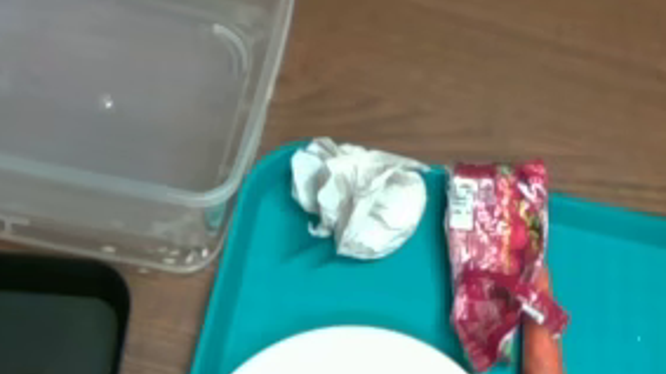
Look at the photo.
Input: Report the depth value at the point at x=554, y=74.
A. 239.9 cm
B. 55.5 cm
C. 26.7 cm
D. 115.3 cm
Output: B.
Input: Would you say the point at x=323, y=290 is behind the point at x=403, y=36, depth-wise, from the camera's view?
A. No
B. Yes
Output: A.
Input: Calculate the distance from the point at x=554, y=74 to the point at x=323, y=290.
A. 24.2 cm
B. 34.3 cm
Output: A.
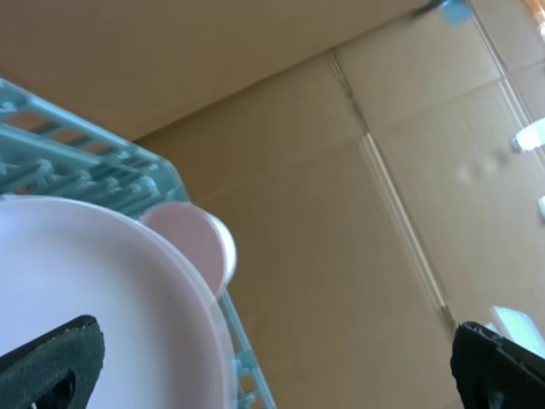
Input: Report the depth value at the point at x=141, y=197.
A. 56.0 cm
B. 32.5 cm
Output: A.
Input: Would you say the point at x=178, y=384 is behind the point at x=273, y=208, depth-wise, from the camera's view?
A. No
B. Yes
Output: A.
Input: Calculate the distance from the point at x=288, y=360 to the point at x=337, y=89.
A. 55.3 cm
B. 30.5 cm
C. 16.8 cm
D. 100.2 cm
Output: A.
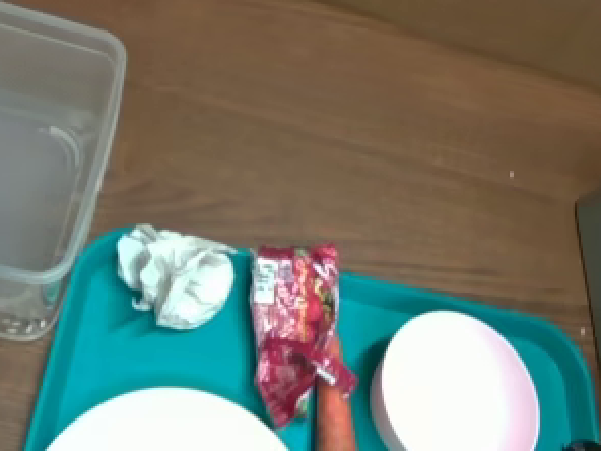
Input: Report the depth value at the point at x=504, y=74.
A. 136.8 cm
B. 71.0 cm
Output: B.
Input: Would you say the point at x=599, y=212 is behind the point at x=545, y=439, depth-wise, from the camera's view?
A. Yes
B. No
Output: A.
Input: Calculate the distance from the point at x=599, y=212 to the point at x=571, y=303.
A. 4.1 cm
B. 9.1 cm
Output: B.
